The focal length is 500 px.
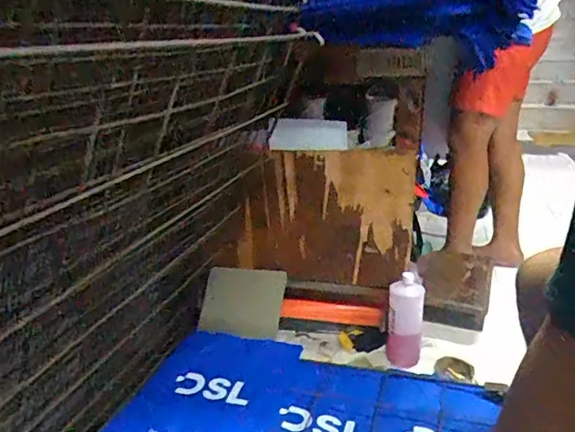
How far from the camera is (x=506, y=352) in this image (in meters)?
1.307

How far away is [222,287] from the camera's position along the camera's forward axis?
4.355 ft

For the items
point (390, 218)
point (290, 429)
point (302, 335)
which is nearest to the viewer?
point (290, 429)

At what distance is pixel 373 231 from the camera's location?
126.4 cm

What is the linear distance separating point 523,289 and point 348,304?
0.712 m

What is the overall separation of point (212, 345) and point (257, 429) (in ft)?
0.673

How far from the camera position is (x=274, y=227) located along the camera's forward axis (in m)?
1.275

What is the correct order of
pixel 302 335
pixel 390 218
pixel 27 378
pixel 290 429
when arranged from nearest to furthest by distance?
pixel 27 378, pixel 290 429, pixel 390 218, pixel 302 335

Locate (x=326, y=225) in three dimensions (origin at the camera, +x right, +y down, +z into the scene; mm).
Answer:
(100, 24, 1313)

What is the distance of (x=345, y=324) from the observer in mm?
1386

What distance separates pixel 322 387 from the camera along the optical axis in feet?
2.967

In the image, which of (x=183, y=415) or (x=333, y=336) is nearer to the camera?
(x=183, y=415)

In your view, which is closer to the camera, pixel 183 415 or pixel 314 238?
pixel 183 415

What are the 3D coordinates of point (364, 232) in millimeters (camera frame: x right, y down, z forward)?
(192, 42, 1264)

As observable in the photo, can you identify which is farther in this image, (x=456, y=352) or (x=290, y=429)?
(x=456, y=352)

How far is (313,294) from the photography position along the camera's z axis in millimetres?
1431

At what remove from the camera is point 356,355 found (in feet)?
4.359

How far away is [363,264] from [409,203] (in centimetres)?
20.2

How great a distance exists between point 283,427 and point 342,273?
2.094 ft

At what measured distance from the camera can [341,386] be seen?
0.905 meters

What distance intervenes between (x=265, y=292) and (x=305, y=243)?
194 mm

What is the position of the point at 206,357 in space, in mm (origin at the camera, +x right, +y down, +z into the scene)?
(-153, 268, 952)

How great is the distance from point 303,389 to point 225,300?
51.1 centimetres
